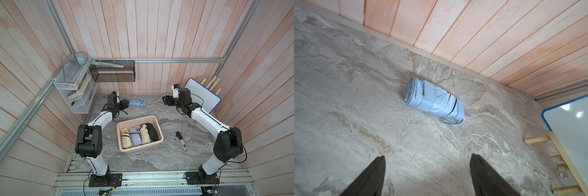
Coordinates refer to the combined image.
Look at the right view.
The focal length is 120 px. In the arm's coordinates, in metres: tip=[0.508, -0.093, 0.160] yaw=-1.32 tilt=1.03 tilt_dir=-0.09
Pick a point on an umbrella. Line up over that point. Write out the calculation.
Umbrella: pixel (432, 100)
Where the gripper would land: (388, 159)
Error right in the picture ≈ 0.066 m
Error up in the picture ≈ 0.100 m
Picture right, in the arm's axes = (cos(yaw), sin(yaw)) = (cos(-1.32), sin(-1.32)) = (0.248, -0.969)
Picture up, in the arm's axes = (-sin(yaw), cos(yaw)) = (0.969, 0.248)
Move = error right × picture right + error up × picture up = 0.066 × (0.248, -0.969) + 0.100 × (0.969, 0.248) = (0.113, -0.039) m
New position = tip + move = (0.508, -0.093) + (0.113, -0.039) = (0.621, -0.132) m
Length of the move = √(0.113² + (-0.039)²) = 0.120 m
Already lined up (within 0.02 m)? 0.120 ≥ 0.02, so no
